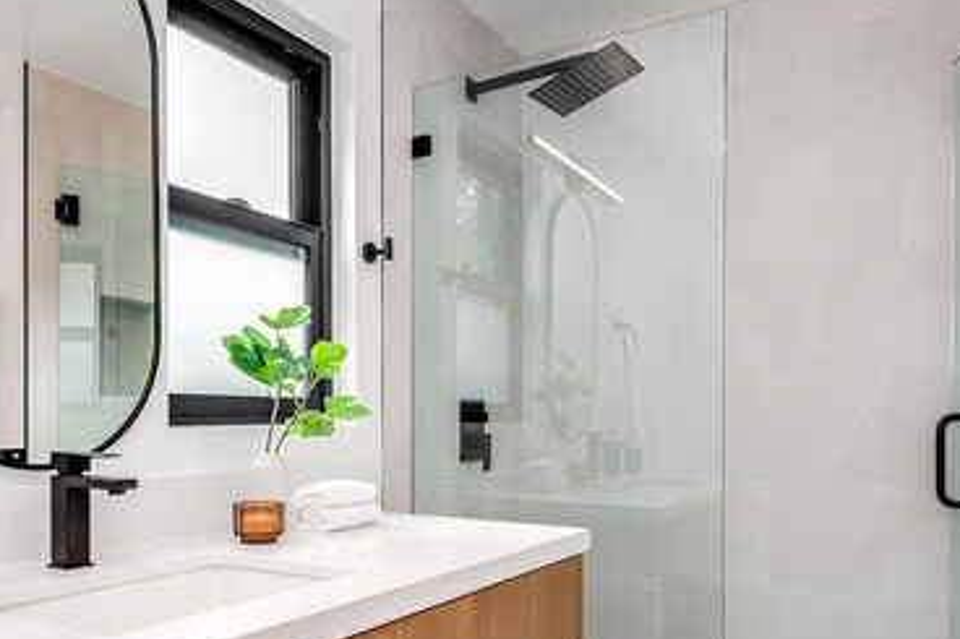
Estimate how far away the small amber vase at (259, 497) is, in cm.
163.3
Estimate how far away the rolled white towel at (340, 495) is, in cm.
174.9
